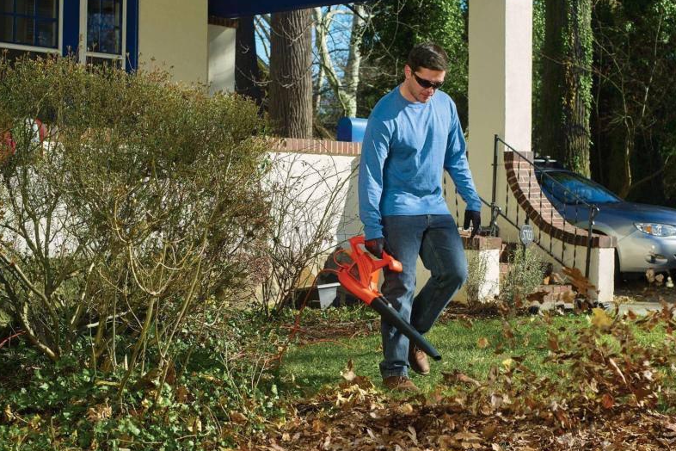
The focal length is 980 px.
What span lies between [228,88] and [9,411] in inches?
382

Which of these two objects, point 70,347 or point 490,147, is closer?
point 70,347

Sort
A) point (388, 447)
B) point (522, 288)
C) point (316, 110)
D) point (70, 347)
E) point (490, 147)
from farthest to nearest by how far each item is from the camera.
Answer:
point (316, 110)
point (490, 147)
point (522, 288)
point (70, 347)
point (388, 447)

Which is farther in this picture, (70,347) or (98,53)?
(98,53)

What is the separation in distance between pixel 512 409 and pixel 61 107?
9.79 ft

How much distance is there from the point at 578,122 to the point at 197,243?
13345mm

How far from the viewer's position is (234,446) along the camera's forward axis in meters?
4.92

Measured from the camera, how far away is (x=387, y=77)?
25.5 metres

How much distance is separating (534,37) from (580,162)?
25.8 ft

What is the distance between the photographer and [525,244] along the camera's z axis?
1027 centimetres

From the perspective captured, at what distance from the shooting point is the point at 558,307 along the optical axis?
923 centimetres

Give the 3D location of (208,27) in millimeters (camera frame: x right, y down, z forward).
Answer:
(-1895, -2902, 14247)

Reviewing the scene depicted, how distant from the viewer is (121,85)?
562 cm

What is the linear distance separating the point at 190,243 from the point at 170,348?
3.13 ft

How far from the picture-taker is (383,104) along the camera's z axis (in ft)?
18.8

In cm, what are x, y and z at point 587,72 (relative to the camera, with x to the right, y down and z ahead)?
(465, -284, 1815)

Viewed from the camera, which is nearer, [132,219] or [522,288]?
[132,219]

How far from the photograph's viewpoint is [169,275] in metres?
5.19

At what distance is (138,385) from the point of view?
532 cm

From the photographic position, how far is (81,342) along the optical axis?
5969mm

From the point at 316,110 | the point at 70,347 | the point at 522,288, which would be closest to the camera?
the point at 70,347

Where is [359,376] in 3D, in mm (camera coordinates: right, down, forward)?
(134, 922, 5980)

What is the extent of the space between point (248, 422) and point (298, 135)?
11.9 metres
